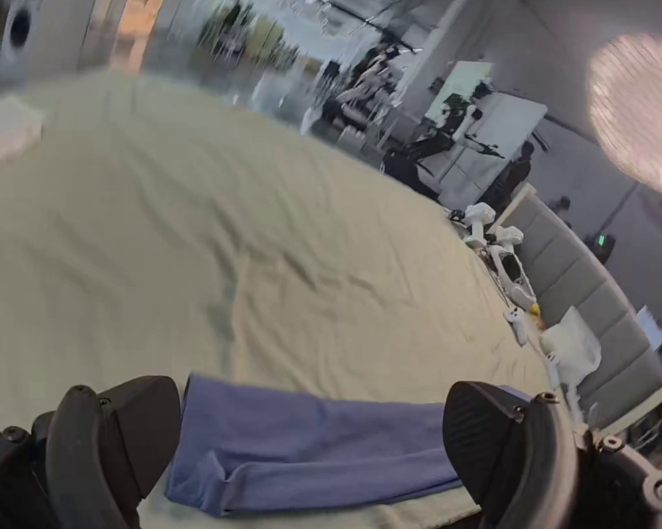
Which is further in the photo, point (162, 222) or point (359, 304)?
point (359, 304)

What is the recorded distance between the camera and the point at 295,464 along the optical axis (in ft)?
0.682

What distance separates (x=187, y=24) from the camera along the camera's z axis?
4081mm

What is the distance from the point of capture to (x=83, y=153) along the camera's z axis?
315mm

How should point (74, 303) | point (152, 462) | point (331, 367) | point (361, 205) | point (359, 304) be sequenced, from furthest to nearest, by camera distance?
point (361, 205), point (359, 304), point (331, 367), point (74, 303), point (152, 462)

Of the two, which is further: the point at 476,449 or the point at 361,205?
the point at 361,205

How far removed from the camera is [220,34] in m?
4.404

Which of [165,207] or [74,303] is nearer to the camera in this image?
[74,303]

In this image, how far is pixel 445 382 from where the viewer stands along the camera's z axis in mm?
402

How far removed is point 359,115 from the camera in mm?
3661

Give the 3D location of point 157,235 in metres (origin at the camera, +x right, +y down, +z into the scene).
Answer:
(-0.214, -0.034, 0.303)

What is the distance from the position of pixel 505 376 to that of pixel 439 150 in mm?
2671

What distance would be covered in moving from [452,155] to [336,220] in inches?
145.14

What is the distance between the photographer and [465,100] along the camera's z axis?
7.585 feet

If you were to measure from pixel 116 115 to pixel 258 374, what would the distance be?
620 mm

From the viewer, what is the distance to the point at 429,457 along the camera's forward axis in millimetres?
272

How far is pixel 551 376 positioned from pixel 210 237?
0.987 m

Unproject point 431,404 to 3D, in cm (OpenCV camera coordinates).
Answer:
(13.9, 19.2, 34.1)

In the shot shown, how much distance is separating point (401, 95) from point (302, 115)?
9.341 feet

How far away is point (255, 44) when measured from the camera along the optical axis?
198.83 inches

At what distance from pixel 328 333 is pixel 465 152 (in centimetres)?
373.8

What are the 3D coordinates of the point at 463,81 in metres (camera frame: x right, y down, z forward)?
(2.003, -2.676, 3.297)

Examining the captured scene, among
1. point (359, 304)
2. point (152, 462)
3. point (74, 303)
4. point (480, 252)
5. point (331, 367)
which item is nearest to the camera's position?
point (152, 462)
